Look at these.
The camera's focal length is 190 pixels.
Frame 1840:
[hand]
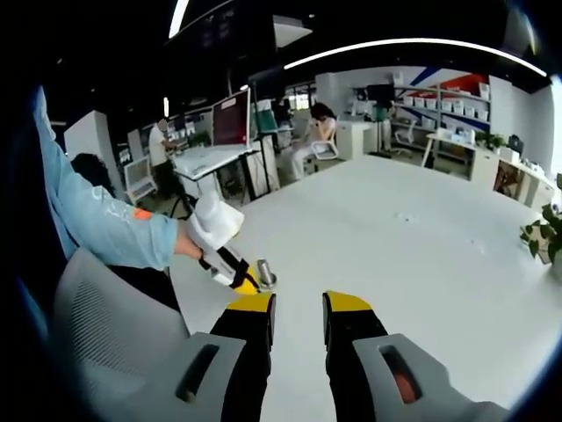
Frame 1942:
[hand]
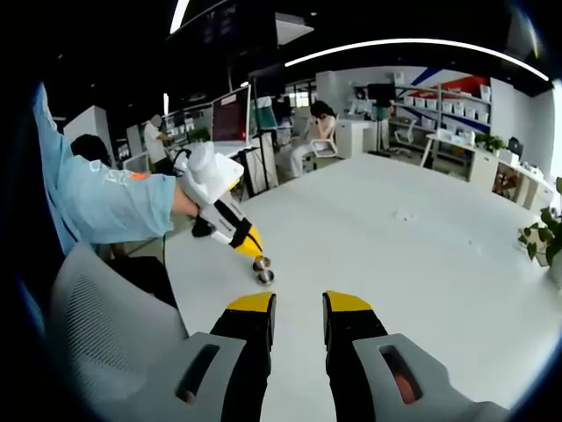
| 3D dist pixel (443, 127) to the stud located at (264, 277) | 5.51 metres |
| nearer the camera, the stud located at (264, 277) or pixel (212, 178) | pixel (212, 178) |
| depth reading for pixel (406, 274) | 0.32 metres |
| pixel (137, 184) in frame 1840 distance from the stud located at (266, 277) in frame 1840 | 2.48 metres |
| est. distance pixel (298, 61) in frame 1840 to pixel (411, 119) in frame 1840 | 3.60 metres |
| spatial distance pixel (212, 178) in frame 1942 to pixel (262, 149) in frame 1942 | 1.95 metres |
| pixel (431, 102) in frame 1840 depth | 3.33 metres |
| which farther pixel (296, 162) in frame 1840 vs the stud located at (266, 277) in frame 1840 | pixel (296, 162) in frame 1840 |
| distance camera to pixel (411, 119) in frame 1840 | 4.00 metres |
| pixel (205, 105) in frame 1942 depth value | 4.12 metres |
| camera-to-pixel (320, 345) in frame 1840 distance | 0.23 metres |
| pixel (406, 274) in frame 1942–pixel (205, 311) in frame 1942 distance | 0.40 metres |
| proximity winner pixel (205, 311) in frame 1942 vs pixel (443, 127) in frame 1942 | pixel (205, 311) in frame 1942 |
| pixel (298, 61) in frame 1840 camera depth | 4.06 metres |
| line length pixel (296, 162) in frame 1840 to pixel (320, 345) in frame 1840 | 2.21 metres |
